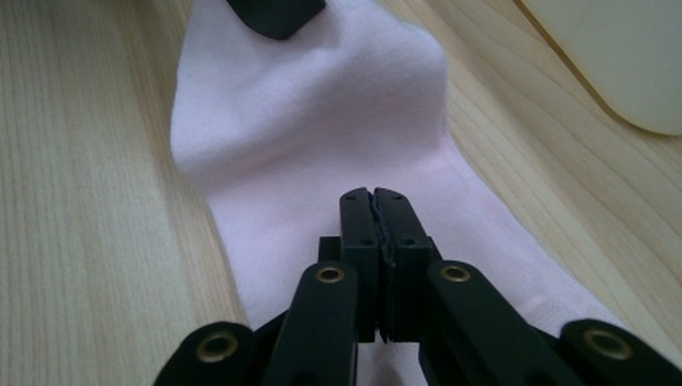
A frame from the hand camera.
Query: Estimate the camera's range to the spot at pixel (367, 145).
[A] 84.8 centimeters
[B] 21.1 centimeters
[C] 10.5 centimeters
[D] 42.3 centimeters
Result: [C]
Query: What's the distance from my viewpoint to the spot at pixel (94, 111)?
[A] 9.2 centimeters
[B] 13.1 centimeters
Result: [B]
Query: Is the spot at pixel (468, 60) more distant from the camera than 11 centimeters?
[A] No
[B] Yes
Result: [B]
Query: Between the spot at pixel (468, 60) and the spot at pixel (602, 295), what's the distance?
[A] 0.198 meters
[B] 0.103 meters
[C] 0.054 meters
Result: [B]
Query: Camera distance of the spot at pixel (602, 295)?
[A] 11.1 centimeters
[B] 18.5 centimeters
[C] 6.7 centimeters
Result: [A]
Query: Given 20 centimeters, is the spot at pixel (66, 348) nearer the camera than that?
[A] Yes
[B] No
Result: [A]
